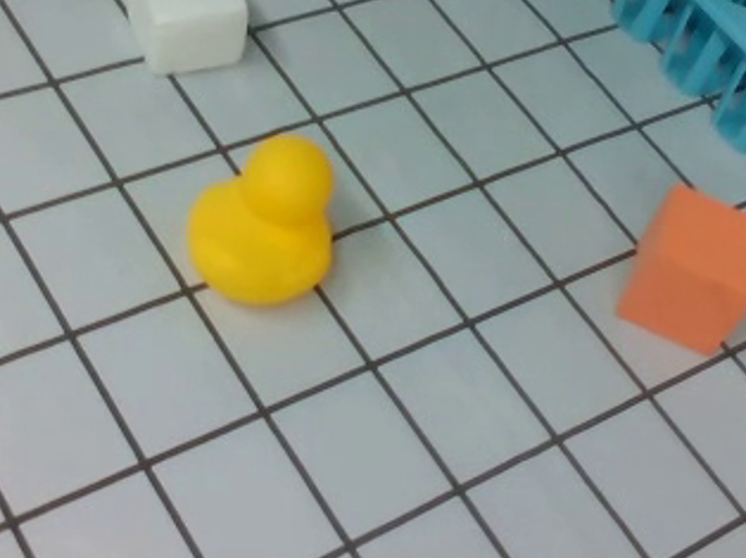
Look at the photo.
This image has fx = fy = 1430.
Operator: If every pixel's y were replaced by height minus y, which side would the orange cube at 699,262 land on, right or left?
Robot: Right.
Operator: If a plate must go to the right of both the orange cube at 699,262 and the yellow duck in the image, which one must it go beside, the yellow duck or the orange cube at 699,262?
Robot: The orange cube.
